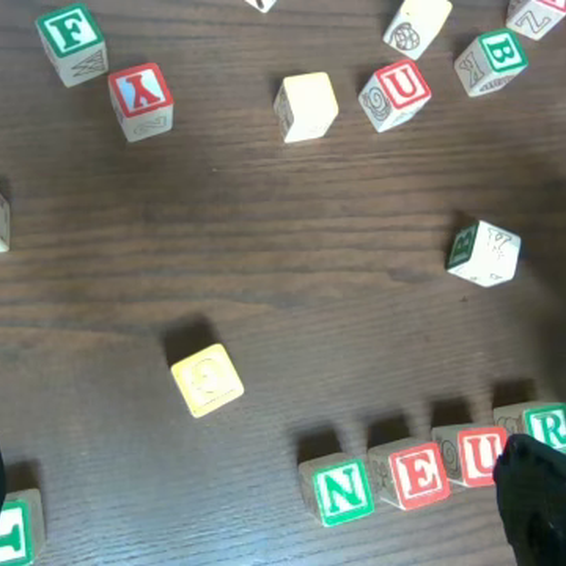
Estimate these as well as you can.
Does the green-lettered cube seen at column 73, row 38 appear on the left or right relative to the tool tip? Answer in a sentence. Aligning the TCP with the green-lettered cube seen at column 73, row 38 requires a shift to the left.
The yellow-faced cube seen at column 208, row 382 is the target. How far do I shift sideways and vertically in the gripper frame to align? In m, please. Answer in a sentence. It's 0.02 m left and 0.09 m down in the gripper's frame.
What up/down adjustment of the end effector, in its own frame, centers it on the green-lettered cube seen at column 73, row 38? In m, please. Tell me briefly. Move the gripper 0.07 m up.
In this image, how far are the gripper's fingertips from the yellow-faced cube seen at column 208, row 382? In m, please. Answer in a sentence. The distance separating the yellow-faced cube seen at column 208, row 382 from the fingertips is 0.18 m.
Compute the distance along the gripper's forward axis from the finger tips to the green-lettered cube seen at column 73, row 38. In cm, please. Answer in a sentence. The approach-axis offset between the TCP and the green-lettered cube seen at column 73, row 38 is 26 cm.
